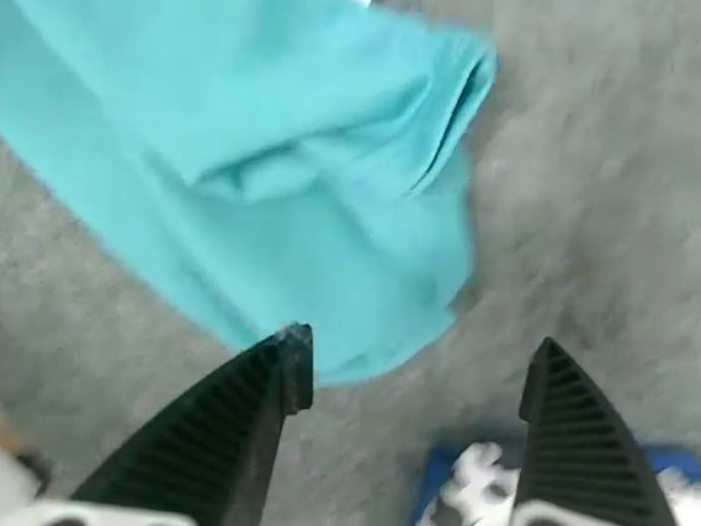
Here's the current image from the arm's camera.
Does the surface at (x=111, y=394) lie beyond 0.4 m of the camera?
No

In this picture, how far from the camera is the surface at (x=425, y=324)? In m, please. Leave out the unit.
0.246

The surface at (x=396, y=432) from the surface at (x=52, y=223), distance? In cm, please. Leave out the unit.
17.7

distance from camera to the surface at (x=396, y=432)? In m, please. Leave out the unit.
0.271

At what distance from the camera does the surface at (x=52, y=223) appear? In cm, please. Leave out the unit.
21.5

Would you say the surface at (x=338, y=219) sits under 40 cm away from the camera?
Yes

